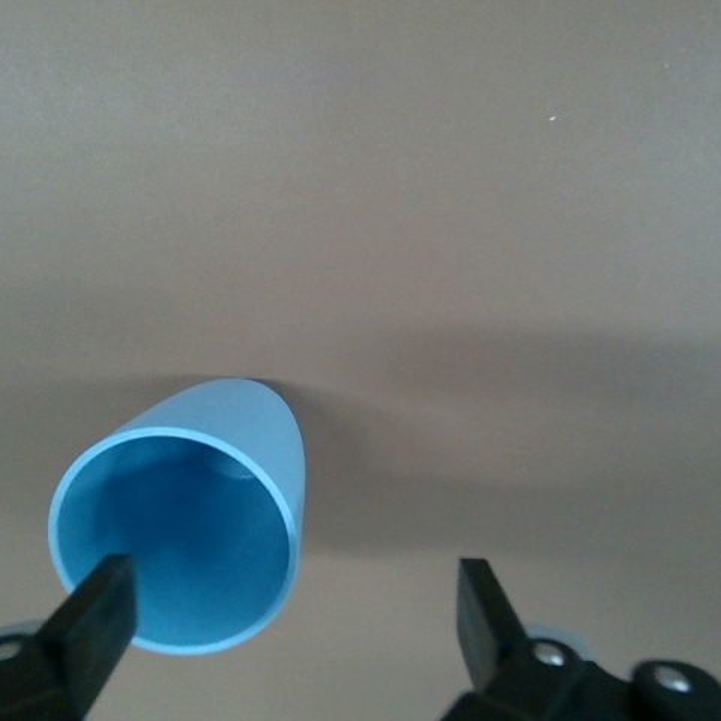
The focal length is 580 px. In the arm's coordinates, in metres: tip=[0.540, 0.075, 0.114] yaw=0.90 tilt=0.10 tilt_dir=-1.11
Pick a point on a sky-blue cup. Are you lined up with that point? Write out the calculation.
Sky-blue cup: at (194, 488)
Where the gripper would land: (308, 534)
Gap right in the image ≈ -0.059 m
Gap up in the image ≈ -0.019 m, after correcting for the viewing angle (in raw pixels, the point is above the landing spot)
Image right, in the arm's axes = (cos(yaw), sin(yaw)) = (cos(0.90), sin(0.90)) = (0.622, 0.783)
Image up, in the arm's axes = (-sin(yaw), cos(yaw)) = (-0.783, 0.622)
Move = gap right * image right + gap up * image up = -0.059 * (0.622, 0.783) + (-0.019) * (-0.783, 0.622) = (-0.022, -0.058) m
New position = tip + move = (0.540, 0.075) + (-0.022, -0.058) = (0.518, 0.017) m
Distance to move = sqrt((-0.022)^2 + (-0.058)^2) = 0.062 m
Lined up (within 0.02 m)? 0.062 >= 0.02, so no
